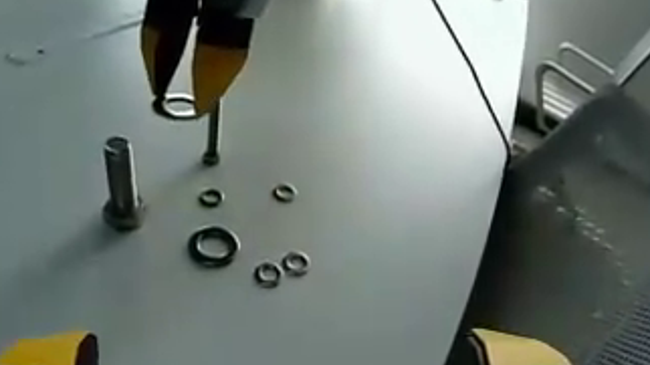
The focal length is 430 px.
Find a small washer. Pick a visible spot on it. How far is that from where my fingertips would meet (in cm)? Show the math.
Where the fingertips would meet: at (279, 355), depth ≈ 11.6 cm
Small washer: at (219, 234), depth ≈ 31.1 cm
Forward = object depth − fingertip depth = 31.1 − 11.6 = 19.5 cm
Right of the fingertips ≈ -3.9 cm
Down from the fingertips ≈ 0.0 cm
Distance = √(forward² + right² + down²) = √(19.5² + (-3.9)² + 0.0²) = 19.9 cm
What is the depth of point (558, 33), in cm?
207.9
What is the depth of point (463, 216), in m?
0.36
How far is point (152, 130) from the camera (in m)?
0.41
